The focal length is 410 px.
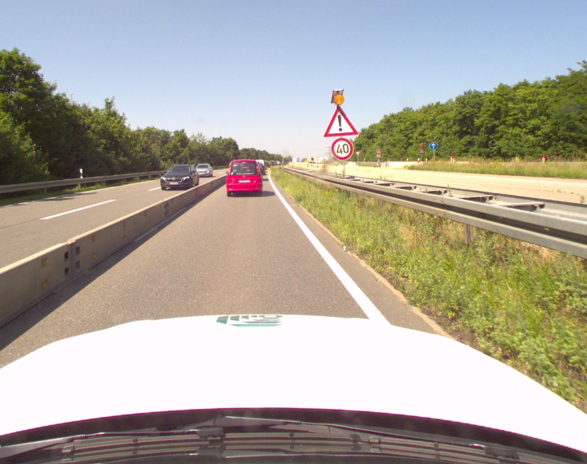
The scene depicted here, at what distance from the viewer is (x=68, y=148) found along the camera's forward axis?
26.6 meters

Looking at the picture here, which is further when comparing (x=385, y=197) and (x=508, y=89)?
(x=508, y=89)

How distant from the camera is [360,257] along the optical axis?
255 inches

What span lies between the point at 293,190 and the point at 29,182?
14.6 metres

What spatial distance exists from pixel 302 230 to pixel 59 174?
24817 millimetres

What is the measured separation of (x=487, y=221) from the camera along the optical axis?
4879 millimetres

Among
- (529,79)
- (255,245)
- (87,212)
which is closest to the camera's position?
(255,245)

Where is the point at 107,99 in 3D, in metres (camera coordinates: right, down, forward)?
(-18.86, -12.90, 37.36)

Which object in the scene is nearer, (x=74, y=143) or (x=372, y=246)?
(x=372, y=246)

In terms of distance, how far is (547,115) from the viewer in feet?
157

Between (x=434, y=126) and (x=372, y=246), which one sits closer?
(x=372, y=246)

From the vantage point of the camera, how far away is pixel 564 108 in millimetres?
42881

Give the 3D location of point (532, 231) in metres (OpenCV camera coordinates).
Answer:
(2.20, -0.04, 4.18)

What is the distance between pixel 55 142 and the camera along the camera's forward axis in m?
25.1

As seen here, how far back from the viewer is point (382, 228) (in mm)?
6608

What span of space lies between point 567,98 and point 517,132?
6.65 metres

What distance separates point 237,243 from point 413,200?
3196 millimetres

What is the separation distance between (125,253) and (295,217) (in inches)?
208

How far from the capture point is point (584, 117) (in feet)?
144

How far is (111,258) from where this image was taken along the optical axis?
658 centimetres

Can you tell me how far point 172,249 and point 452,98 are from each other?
236 ft

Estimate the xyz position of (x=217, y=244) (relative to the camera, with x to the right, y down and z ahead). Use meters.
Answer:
(-1.48, 0.22, 7.66)

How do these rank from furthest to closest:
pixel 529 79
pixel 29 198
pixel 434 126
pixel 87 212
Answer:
1. pixel 434 126
2. pixel 529 79
3. pixel 29 198
4. pixel 87 212
